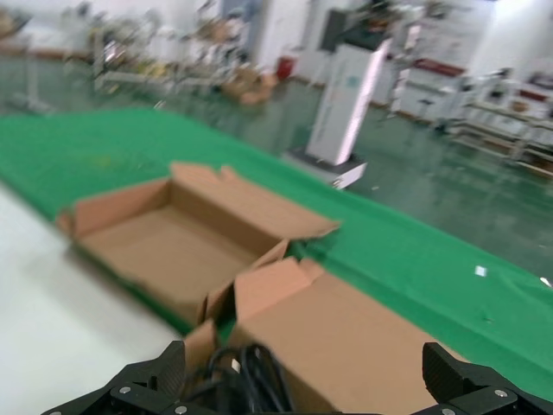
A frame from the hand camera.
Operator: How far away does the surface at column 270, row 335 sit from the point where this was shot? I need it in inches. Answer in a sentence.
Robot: Relative to the camera, the surface at column 270, row 335 sits at a depth of 14.2 inches.
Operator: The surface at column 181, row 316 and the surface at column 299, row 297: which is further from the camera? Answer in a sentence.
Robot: Given the surface at column 181, row 316 and the surface at column 299, row 297, the farther one from the lens is the surface at column 299, row 297.
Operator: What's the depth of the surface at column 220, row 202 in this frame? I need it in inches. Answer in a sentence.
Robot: Looking through the camera, the surface at column 220, row 202 is about 22.1 inches away.
